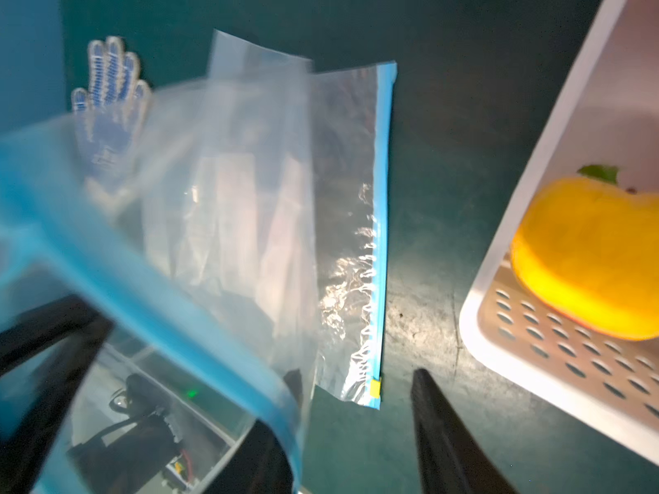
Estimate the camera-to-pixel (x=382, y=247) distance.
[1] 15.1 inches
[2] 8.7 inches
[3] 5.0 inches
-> [2] 8.7 inches
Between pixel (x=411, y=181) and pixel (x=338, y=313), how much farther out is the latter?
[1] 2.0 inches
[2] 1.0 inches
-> [1] 2.0 inches
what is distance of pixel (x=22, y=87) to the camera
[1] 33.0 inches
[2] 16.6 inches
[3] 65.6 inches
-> [2] 16.6 inches
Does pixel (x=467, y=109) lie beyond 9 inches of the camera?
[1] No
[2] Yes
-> [1] No
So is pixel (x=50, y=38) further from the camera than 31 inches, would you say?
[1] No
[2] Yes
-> [1] No
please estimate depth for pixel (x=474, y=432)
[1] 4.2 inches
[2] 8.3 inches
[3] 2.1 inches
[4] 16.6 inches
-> [2] 8.3 inches
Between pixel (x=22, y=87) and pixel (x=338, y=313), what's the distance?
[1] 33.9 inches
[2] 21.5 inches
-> [2] 21.5 inches
